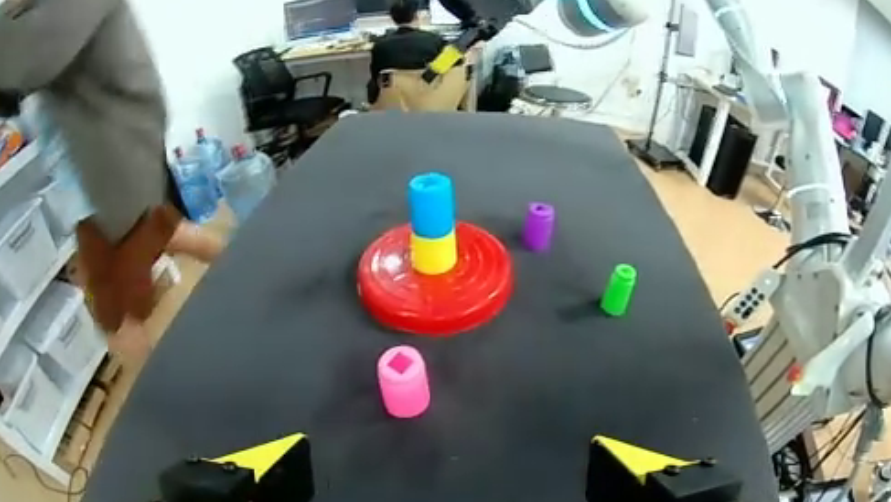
**Is there a pink cylinder in view? True or false?**
true

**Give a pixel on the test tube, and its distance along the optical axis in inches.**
not visible

